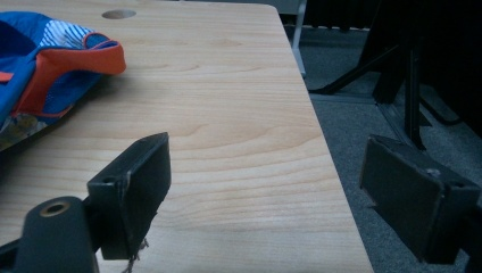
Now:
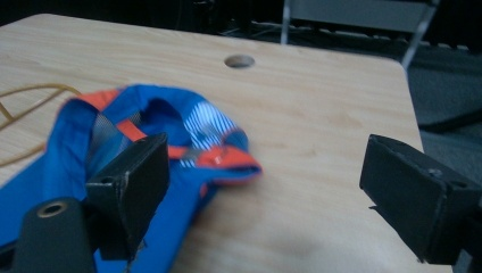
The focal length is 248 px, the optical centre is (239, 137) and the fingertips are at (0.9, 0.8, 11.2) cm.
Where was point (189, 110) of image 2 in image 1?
[41, 32]
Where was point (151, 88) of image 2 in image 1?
out of view
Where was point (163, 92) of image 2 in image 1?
[3, 17]
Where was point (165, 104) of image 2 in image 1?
[10, 30]
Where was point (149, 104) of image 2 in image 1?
out of view
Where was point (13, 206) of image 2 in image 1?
out of view
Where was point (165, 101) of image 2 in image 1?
[7, 26]
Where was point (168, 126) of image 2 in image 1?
[22, 59]
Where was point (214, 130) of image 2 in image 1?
[71, 39]
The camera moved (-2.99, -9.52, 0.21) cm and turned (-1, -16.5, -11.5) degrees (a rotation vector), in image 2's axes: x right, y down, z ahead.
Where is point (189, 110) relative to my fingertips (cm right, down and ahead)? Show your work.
Same point in image 1: (41, 32)
Lens distortion: small
With the camera's turn undone = (41, 32) rotated by (1, 16.5, 11.5) degrees = (157, 17)
Disparity in y = 17 − 110 = -93 px
Pixels from centre = 17 − 137 = -120 px
Depth = (focal length × move down − pixels from centre × move ahead) / disparity = (248 × (-9.52) − (-120) × 0.21) / (-93) = (-2360.96 − (-25.2)) / (-93) = -2335.76 / (-93) = 25.1 cm
Right of the camera = (x − centre x) × depth / focal length = (189 − 239) × 25.1 / 248 = -5.1 cm
Down from the camera = (y − centre y) × depth / focal length = (110 − 137) × 25.1 / 248 = -2.7 cm
Offset = (right, down, depth) − fingertips = (-5.1, -2.7, 25.1) − (0.9, 0.8, 11.2) = (-6.0, -3.5, 13.9) cm
Between the fingers? no
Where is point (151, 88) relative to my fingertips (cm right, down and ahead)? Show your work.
Same point in image 1: out of view, so can't triangulate
Depth by eye ≈ 26.6 cm
Right of the camera = (x − centre x) × depth / focal length = (151 − 239) × 26.6 / 248 = -9.4 cm
Down from the camera = (y − centre y) × depth / focal length = (88 − 137) × 26.6 / 248 = -5.3 cm
Offset = (right, down, depth) − fingertips = (-9.4, -5.3, 26.6) − (0.9, 0.8, 11.2) = (-10.3, -6.1, 15.4) cm
Between the fingers? no
